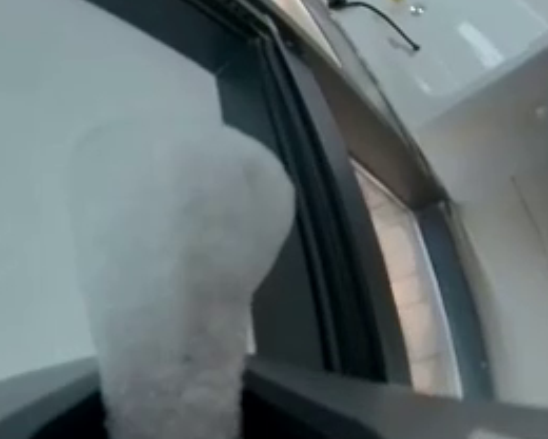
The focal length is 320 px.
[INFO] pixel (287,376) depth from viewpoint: 85 mm
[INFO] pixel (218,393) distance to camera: 80 mm
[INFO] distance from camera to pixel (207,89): 311 mm
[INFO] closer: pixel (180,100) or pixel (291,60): pixel (180,100)
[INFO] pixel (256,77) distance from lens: 305 mm
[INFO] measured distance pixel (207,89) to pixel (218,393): 298 mm
